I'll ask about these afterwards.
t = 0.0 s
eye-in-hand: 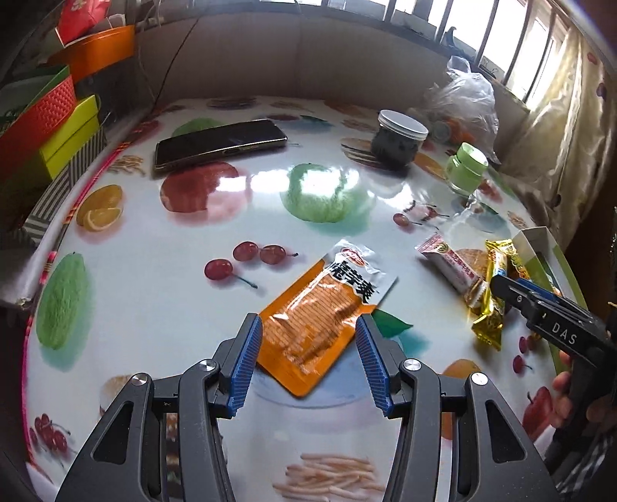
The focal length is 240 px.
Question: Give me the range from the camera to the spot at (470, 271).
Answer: About 174 mm.

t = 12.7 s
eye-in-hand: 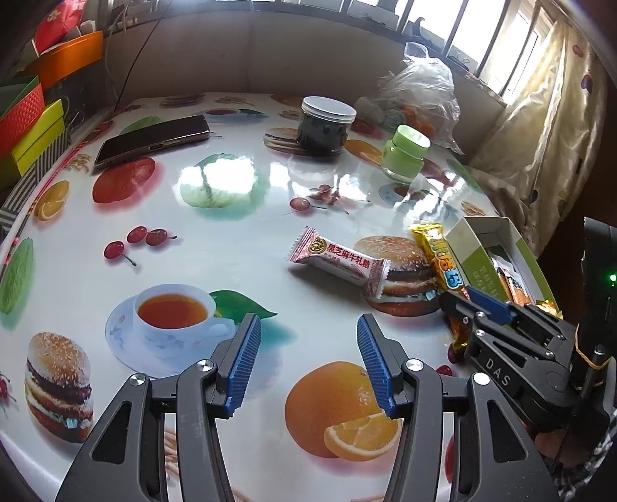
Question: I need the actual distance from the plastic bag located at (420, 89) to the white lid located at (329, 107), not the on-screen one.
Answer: approx 241 mm

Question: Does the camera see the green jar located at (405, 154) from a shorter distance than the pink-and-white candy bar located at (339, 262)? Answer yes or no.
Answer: no

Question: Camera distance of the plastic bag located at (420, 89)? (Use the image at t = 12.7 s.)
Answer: Approximately 322 mm.

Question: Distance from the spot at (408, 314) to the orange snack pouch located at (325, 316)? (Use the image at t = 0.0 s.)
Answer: The distance is about 66 mm.

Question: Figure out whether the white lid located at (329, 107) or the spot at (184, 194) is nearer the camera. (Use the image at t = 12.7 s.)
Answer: The spot at (184, 194) is closer.

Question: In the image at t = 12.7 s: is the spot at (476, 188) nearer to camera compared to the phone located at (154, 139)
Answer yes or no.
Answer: no

